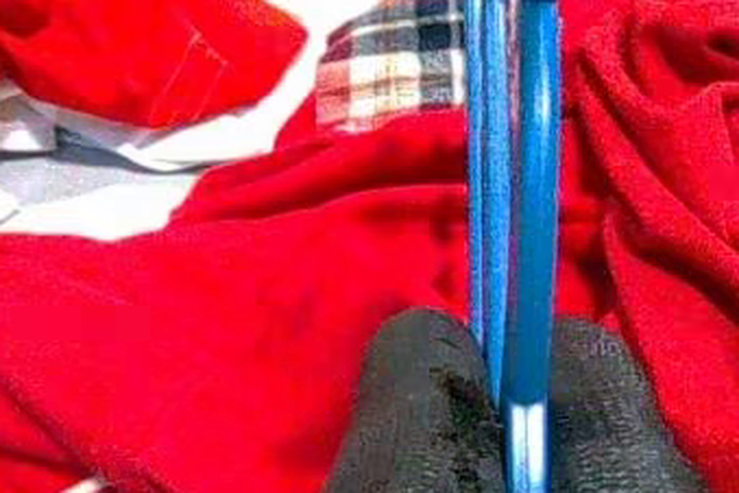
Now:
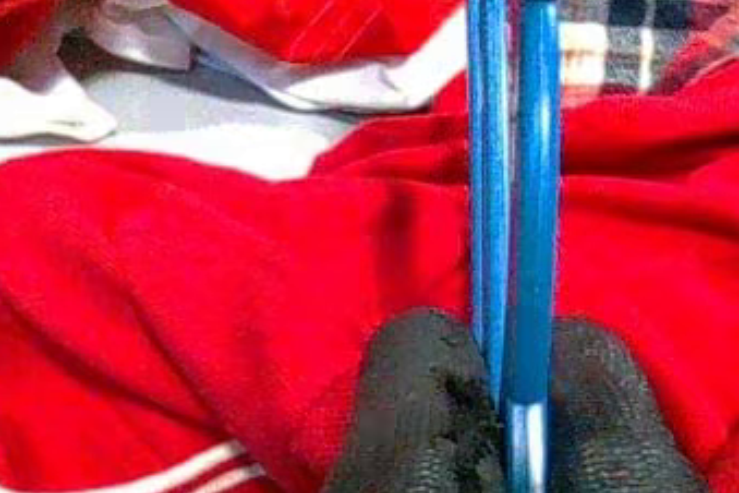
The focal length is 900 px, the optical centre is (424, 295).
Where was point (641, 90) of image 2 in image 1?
[456, 104]
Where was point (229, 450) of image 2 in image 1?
[95, 485]
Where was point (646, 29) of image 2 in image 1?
[453, 50]
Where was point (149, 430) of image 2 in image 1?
[14, 478]
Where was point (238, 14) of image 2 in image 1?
[87, 92]
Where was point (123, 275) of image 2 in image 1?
out of view
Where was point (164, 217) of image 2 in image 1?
[5, 286]
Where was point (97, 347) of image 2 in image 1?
out of view
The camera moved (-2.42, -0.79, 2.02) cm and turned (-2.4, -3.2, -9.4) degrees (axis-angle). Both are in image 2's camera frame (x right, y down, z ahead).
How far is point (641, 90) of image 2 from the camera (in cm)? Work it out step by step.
Same point in image 1: (456, 104)
Lens distortion: small
Corrected for the turn = (456, 104) rotated by (2.4, 3.2, 9.4) degrees = (541, 76)
Disparity in x = 541 - 641 = -100 px
Pixels from centre = 541 - 424 = 117 px
Depth = (focal length * move right - pixels from centre * move ahead) / disparity = (900 * (-2.42) - 117 * 2.02) / (-100) = (-2178 - 236.34) / (-100) = -2414.34 / (-100) = 24.1 cm
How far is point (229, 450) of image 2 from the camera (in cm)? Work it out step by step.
Same point in image 1: (95, 485)
Lens distortion: small
Corrected for the turn = (95, 485) rotated by (2.4, 3.2, 9.4) degrees = (130, 392)
Disparity in x = 130 - 229 = -99 px
Pixels from centre = 130 - 424 = -294 px
Depth = (focal length * move right - pixels from centre * move ahead) / disparity = (900 * (-2.42) - (-294) * 2.02) / (-99) = (-2178 - (-593.88)) / (-99) = -1584.12 / (-99) = 16.0 cm
